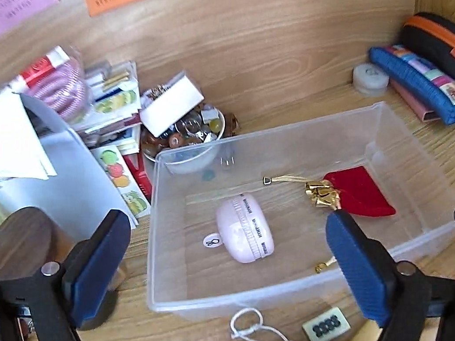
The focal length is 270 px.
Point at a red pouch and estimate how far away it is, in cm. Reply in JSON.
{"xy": [360, 192], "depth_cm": 26.0}
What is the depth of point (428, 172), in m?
0.197
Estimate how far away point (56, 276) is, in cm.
6.3
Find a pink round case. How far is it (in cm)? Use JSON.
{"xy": [245, 230], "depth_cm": 20.7}
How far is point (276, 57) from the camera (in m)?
0.372
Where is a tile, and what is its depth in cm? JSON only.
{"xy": [326, 325], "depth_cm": 16.9}
